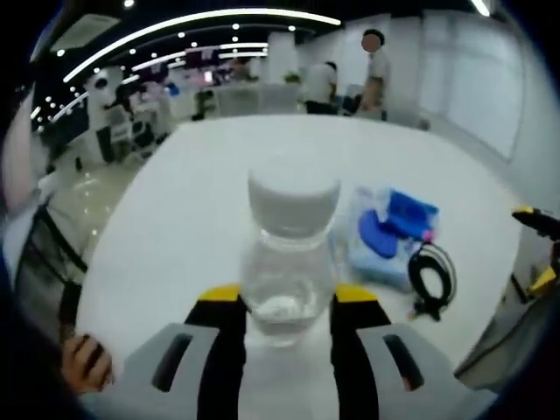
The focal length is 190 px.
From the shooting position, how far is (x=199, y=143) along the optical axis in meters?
0.601

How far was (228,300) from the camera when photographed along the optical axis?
8.5cm

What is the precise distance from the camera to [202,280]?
0.218 meters

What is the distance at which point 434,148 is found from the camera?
856 millimetres

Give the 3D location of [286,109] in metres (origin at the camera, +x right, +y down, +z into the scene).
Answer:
(0.004, -1.227, 2.113)

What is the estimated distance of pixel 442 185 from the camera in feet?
1.541

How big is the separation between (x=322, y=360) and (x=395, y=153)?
2.413 ft

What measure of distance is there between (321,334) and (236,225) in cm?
21.1

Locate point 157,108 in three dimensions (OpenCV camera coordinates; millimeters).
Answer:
(-2347, -1819, 2436)

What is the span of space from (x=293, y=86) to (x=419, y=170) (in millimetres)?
2025

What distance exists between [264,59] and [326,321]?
623.7cm

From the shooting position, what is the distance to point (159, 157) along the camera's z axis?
1.674 feet

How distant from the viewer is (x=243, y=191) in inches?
14.90

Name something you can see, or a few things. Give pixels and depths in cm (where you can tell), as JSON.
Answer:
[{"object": "white round table", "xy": [192, 201], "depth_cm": 34.4}, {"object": "white cap", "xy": [294, 197]}]

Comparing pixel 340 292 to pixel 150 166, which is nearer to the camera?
pixel 340 292

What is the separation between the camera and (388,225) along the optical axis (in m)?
0.283

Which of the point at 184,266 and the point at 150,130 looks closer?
the point at 184,266

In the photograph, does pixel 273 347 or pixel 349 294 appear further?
pixel 273 347
